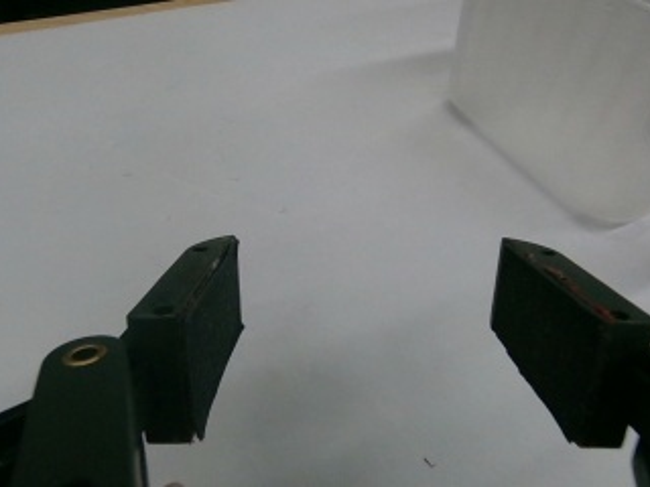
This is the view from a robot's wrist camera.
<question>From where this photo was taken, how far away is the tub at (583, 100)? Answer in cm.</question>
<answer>The tub at (583, 100) appears at a camera distance of 18.2 centimetres.</answer>
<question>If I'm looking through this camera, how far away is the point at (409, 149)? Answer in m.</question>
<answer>Along the camera's viewing axis, the point at (409, 149) is 0.239 metres out.</answer>
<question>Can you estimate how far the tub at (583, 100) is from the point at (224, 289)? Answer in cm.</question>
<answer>Between the point at (224, 289) and the tub at (583, 100), the distance is 17.3 centimetres.</answer>
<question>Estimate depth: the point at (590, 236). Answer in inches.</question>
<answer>The point at (590, 236) has a depth from the camera of 8.1 inches.</answer>
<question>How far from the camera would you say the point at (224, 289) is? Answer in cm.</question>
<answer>In this image, the depth of the point at (224, 289) is roughly 9.0 centimetres.</answer>
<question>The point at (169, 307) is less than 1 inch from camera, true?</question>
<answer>No</answer>
